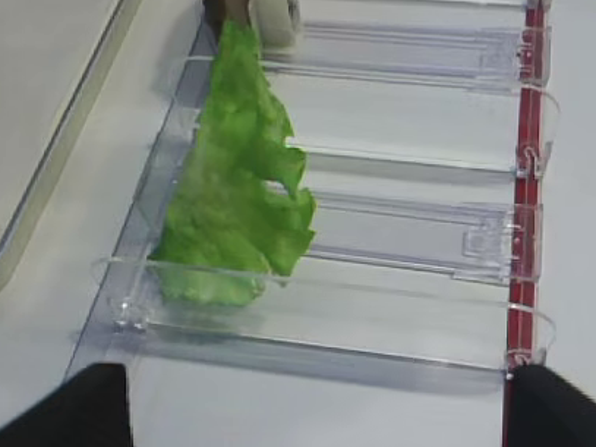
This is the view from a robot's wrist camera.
1. At what distance from the camera does the lettuce near [230, 186] appear?
Around 0.276m.
2. Estimate depth: the surface at [299, 416].
The depth is 0.287m.
3. Tell me the depth offset from the red strip near [527, 144] to the surface at [208, 52].
About 0.056m.
4. Now find how far the red strip near [527, 144] is from the lettuce near [230, 186].
Just about 0.161m.
5. From where this photo was taken, how far away is the surface at [68, 88]?
Close to 0.400m.
